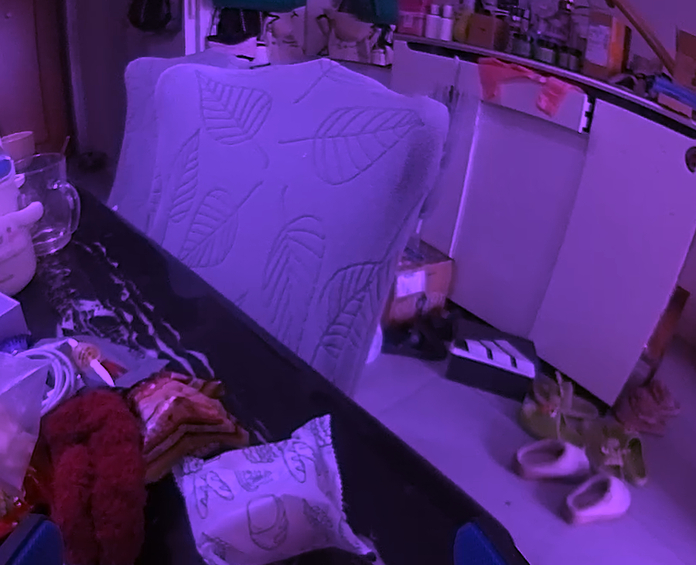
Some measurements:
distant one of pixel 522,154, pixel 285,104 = Pixel 522,154
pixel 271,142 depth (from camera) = 53.4 centimetres
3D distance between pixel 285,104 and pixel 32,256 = 33.2 centimetres
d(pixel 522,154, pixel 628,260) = 45.0 centimetres
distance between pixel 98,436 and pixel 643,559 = 138.7 centimetres
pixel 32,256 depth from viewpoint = 40.7 centimetres
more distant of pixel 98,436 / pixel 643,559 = Pixel 643,559
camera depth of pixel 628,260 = 127.1 centimetres
